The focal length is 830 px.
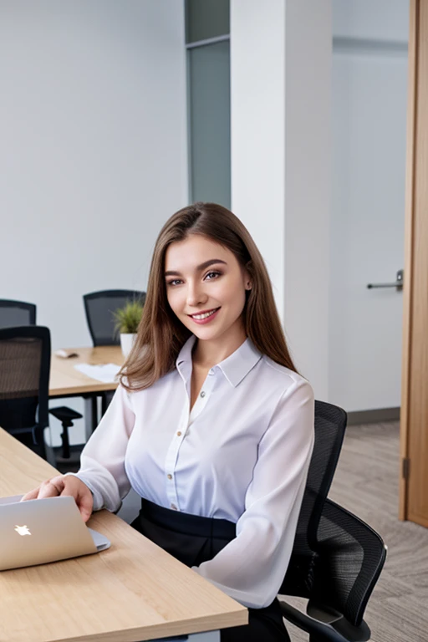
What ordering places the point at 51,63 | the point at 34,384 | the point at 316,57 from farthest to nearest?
the point at 51,63 > the point at 316,57 > the point at 34,384

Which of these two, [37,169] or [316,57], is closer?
[316,57]

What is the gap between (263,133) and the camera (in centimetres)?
490

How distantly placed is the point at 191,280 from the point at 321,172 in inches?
128

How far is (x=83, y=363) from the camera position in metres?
4.41

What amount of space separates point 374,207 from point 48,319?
98.3 inches

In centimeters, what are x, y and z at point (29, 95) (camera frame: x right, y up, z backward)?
(-130, 159, -587)

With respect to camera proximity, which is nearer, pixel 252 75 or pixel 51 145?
pixel 252 75

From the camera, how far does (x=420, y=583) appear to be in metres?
3.30

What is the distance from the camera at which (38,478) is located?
79.6 inches

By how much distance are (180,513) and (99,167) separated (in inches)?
185

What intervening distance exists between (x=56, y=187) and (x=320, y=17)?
228cm

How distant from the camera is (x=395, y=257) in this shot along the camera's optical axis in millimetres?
6074

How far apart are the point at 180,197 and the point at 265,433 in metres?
4.98

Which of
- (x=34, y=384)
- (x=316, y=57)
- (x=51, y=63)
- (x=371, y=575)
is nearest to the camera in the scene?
(x=371, y=575)

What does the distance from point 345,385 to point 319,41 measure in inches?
96.1

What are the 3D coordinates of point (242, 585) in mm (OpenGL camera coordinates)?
(54, -515, -1617)

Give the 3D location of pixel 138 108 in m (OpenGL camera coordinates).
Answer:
(-0.57, 1.60, -6.25)

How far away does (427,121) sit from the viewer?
3.70 metres

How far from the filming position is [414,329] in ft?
12.7

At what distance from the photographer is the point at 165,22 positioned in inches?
250

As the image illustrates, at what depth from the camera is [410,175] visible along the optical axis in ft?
12.5

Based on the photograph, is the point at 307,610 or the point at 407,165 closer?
the point at 307,610
